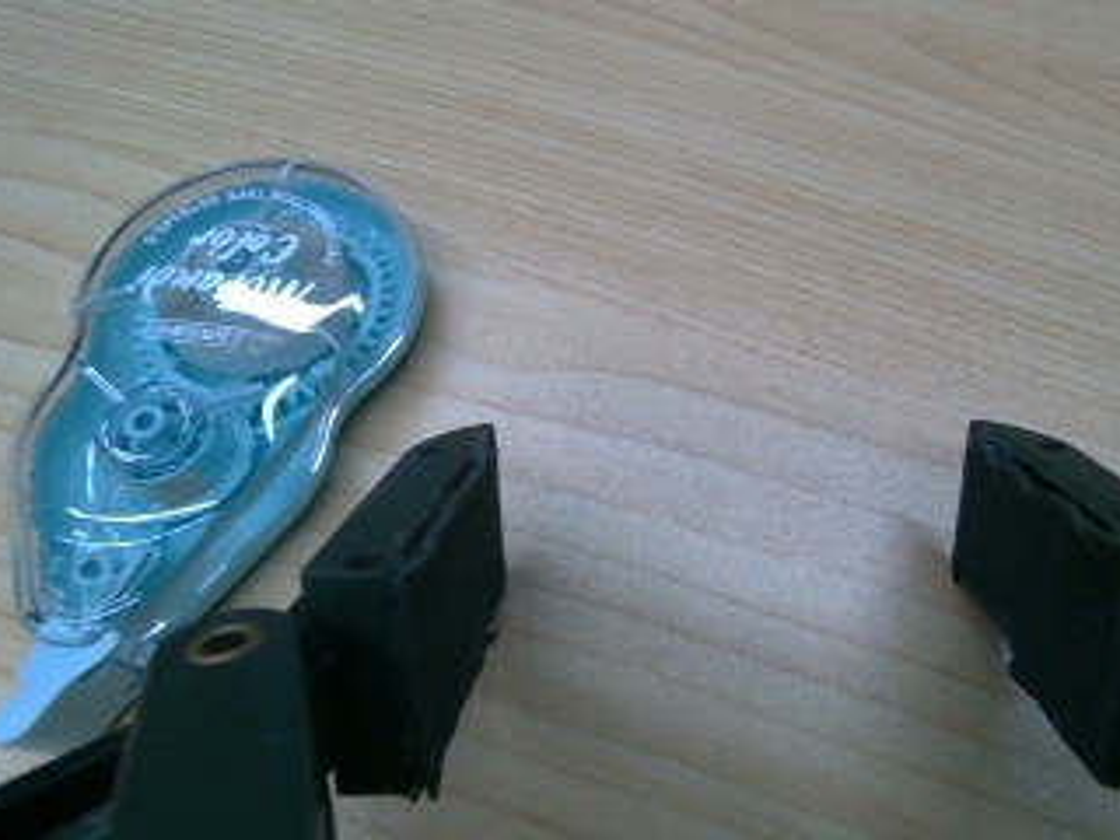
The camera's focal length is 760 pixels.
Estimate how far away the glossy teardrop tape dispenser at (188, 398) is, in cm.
11.0
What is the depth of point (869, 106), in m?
0.159
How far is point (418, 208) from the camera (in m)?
0.144
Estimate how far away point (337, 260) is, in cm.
12.1
